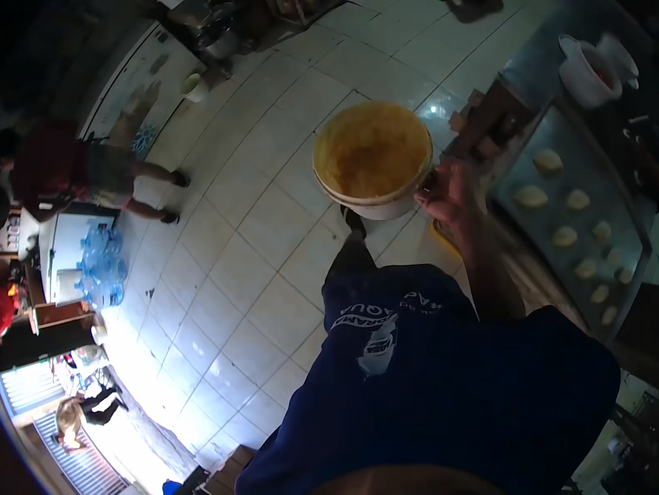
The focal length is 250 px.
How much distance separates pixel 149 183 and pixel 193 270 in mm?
896

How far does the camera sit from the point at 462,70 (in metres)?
1.31

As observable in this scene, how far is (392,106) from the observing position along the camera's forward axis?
450 millimetres

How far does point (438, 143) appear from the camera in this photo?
1418mm

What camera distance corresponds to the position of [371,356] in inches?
9.67

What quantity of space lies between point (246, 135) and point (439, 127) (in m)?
1.33

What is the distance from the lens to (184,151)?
1.73 meters

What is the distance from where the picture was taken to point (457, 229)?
0.36m

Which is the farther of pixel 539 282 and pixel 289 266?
pixel 289 266

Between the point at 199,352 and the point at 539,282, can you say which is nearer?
the point at 539,282

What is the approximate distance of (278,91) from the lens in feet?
5.15

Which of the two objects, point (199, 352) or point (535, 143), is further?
point (199, 352)

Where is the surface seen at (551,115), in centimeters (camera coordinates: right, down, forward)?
(62.7, -38.5, 43.9)

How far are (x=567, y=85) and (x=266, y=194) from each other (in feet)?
5.54

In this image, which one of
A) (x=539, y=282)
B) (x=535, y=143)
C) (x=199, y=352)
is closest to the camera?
(x=535, y=143)

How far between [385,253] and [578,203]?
1.12m

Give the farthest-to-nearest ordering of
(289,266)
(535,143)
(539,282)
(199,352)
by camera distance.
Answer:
(199,352), (289,266), (539,282), (535,143)

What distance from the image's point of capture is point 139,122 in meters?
1.62

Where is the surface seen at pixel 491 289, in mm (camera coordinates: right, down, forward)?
(261, 69, 346)

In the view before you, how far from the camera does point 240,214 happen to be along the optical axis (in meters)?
1.65

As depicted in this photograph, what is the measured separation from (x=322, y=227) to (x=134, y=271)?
77.94 inches

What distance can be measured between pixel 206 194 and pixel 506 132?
75.34 inches

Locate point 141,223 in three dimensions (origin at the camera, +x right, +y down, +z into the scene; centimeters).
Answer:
(-174.1, -20.7, 184.3)
